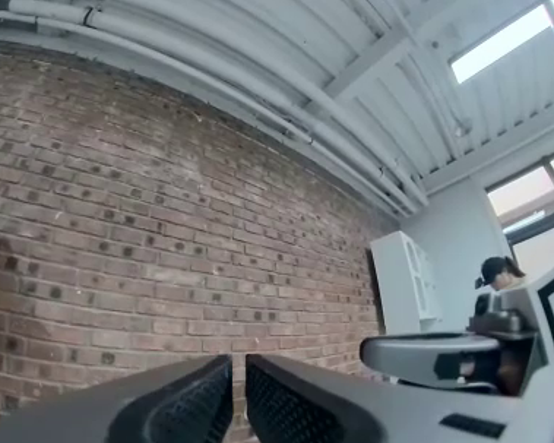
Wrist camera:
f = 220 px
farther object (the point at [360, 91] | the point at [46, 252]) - The point at [360, 91]
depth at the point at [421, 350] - 13.4 cm
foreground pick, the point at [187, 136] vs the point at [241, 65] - The point at [187, 136]
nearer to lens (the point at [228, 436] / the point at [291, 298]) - The point at [228, 436]
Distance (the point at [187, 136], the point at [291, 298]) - 96.4 cm
